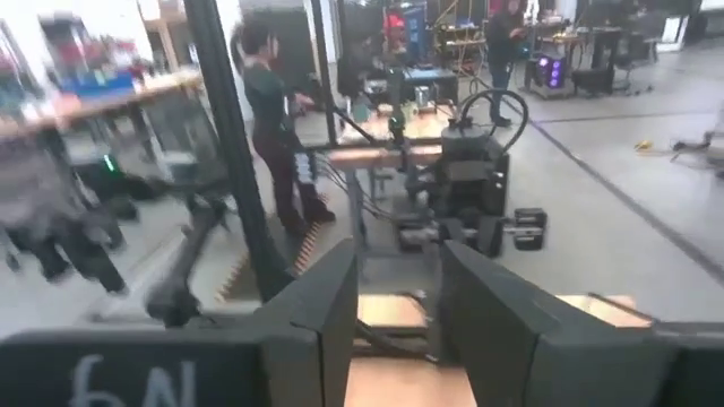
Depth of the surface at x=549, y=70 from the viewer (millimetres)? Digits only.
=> 5221
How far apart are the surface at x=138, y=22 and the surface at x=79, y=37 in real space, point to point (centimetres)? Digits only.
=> 63.4
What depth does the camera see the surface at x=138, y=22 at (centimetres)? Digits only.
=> 402.3
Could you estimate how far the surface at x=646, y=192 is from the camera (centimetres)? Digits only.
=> 292.0
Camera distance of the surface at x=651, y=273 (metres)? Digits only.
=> 2.120
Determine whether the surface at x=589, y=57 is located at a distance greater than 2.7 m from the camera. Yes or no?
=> yes
